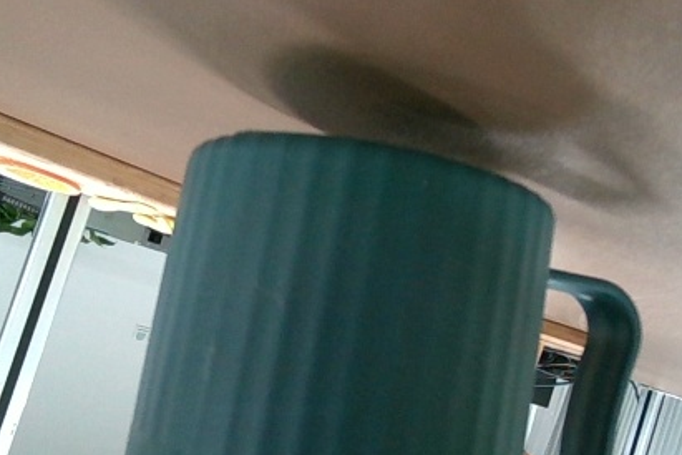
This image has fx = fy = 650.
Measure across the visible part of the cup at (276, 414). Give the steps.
Real size ≈ 7.1 cm
Edges: (138, 394), (519, 450)
Size in pixels = √((519 − 138)² + (450 − 394)²) = 385 px
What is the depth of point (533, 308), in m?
0.120
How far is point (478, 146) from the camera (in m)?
0.136
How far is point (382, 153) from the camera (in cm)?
10.2
